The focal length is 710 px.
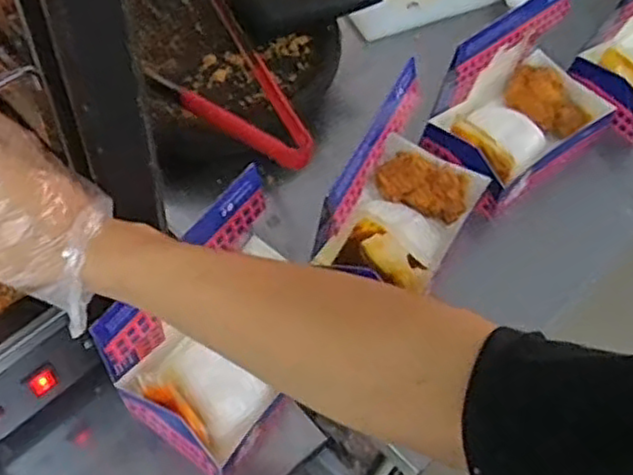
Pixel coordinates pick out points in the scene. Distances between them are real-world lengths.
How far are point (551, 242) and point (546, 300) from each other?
9.9 cm

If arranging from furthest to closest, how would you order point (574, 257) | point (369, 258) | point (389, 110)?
point (574, 257) → point (369, 258) → point (389, 110)

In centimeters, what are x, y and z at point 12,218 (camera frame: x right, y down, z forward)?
(-16.1, -1.0, 36.6)

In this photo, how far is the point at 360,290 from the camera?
1.262 ft

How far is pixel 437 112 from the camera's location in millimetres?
734

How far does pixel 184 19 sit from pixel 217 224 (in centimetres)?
34.6

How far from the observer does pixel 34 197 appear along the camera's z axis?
0.374m

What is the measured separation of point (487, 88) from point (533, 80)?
71 mm

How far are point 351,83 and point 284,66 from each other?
119 millimetres

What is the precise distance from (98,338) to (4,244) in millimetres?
137

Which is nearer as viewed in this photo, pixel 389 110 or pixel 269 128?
pixel 389 110

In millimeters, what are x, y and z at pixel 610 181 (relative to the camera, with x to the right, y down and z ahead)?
(371, -72, 915)

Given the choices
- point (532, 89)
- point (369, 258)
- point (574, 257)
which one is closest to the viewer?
point (369, 258)

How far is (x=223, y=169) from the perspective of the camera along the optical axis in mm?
712

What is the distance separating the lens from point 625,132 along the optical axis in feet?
2.635

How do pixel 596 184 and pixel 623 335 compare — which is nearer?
pixel 596 184

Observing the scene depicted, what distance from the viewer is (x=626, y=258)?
3.178 feet

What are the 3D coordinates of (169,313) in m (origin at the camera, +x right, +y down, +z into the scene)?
(-0.080, 0.041, 0.381)

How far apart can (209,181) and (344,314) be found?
37.7 centimetres

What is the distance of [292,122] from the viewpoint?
2.227 ft

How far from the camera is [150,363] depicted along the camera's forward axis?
541 millimetres

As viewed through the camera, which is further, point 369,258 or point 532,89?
point 532,89

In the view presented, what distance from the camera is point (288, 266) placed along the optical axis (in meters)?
0.393
